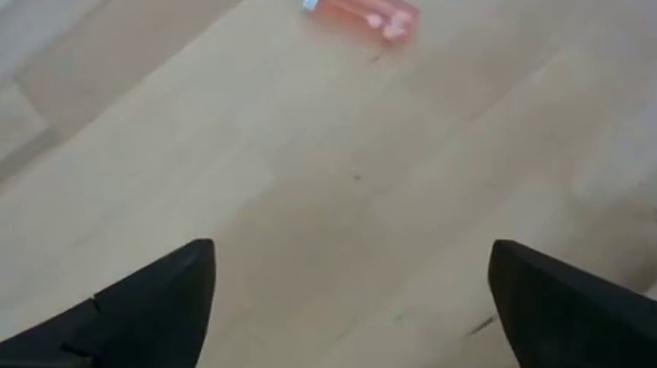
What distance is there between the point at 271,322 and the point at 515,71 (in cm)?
20.9

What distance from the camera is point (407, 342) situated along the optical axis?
28.7 cm

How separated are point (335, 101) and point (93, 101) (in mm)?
138

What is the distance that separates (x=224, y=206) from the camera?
0.903 feet

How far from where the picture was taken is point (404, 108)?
285mm

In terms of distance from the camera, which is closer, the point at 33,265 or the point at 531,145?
the point at 33,265

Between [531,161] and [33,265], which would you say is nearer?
[33,265]

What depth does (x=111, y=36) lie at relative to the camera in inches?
10.54

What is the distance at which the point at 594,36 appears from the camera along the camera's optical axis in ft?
0.974

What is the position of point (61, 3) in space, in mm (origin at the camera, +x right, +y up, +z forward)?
(-152, 103, 265)

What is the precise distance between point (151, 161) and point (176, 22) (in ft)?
0.267

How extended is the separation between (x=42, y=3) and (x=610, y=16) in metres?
0.337

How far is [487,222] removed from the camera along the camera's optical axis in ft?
0.955

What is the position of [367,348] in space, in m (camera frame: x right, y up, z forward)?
(0.023, -0.097, 0.284)

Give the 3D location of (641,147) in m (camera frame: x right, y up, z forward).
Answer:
(0.192, 0.023, 0.300)

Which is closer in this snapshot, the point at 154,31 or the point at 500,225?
the point at 154,31

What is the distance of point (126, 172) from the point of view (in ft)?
0.883

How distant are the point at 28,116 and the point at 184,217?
10.5 cm

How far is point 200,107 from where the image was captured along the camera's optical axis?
0.897 feet

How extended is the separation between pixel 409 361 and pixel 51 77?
0.872ft

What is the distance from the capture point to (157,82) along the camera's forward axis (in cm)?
27.1
